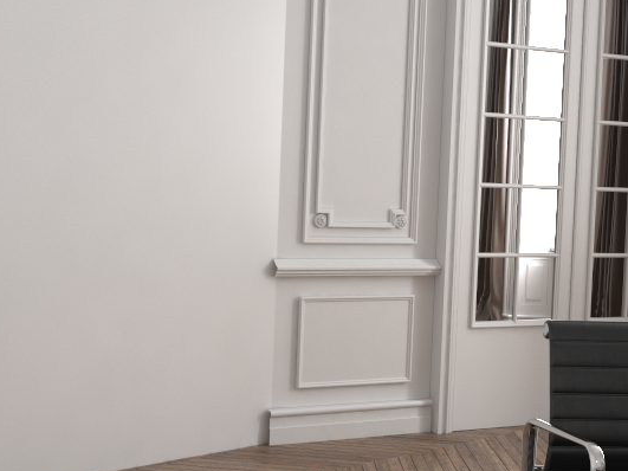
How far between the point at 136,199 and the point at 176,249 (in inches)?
11.2

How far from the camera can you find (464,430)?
16.6 ft

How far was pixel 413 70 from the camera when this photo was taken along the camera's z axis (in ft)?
15.9

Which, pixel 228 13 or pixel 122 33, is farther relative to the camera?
pixel 228 13

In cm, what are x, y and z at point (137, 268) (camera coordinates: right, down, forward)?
(-70, 13, 410)

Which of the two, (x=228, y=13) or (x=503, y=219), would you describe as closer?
(x=228, y=13)

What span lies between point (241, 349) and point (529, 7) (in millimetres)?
2141

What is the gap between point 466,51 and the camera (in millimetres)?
4879

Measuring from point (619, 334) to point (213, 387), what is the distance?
2543 millimetres

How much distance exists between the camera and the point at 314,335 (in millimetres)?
4690

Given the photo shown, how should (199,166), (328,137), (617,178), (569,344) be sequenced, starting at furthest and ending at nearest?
(617,178), (328,137), (199,166), (569,344)

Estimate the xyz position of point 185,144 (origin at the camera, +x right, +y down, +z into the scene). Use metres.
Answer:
(-0.52, -0.37, 4.21)

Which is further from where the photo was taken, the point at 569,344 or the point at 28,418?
the point at 28,418

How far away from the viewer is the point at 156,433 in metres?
4.22

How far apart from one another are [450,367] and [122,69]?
2.10 m

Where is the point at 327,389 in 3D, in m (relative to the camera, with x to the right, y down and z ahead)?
(0.06, 0.70, 4.75)

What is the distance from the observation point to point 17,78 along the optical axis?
3696mm

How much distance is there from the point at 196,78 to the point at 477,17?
1466mm

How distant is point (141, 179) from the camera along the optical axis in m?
4.08

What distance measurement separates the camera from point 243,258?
4.46 m

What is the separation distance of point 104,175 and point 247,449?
137 centimetres

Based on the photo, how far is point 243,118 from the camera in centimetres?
441

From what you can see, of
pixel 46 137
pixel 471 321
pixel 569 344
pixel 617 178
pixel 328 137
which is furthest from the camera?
pixel 617 178
